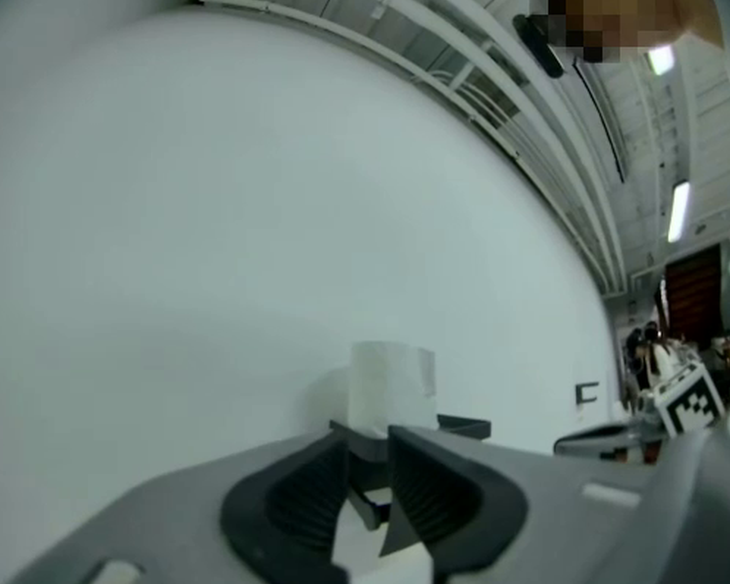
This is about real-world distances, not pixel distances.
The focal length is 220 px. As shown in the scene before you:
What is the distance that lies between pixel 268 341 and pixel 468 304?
0.434m

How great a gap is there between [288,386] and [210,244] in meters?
0.200

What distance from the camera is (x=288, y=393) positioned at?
234 mm

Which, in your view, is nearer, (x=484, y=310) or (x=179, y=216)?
(x=179, y=216)

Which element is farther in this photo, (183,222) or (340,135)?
(340,135)

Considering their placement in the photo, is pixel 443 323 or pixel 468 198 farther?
pixel 468 198

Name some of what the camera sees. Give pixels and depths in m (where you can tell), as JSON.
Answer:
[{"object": "white toilet paper roll", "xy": [389, 380]}, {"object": "plain white wall", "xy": [176, 241], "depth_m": 0.217}, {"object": "dark grey wall-mounted holder", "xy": [459, 427]}]

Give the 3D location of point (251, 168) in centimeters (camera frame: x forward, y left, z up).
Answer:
(30.6, 17.5, 19.9)

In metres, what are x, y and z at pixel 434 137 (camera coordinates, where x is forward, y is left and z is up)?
(0.763, -0.268, 0.604)

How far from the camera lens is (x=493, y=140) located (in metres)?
1.272

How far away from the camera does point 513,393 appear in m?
0.494

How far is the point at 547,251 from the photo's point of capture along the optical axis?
1053mm

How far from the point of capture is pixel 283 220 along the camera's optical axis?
30.8 centimetres

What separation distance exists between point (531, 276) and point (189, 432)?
3.519ft

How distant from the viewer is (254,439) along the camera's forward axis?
0.194 meters

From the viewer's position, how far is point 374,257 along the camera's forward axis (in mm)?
381

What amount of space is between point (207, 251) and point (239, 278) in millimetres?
53

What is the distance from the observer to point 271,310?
0.851ft
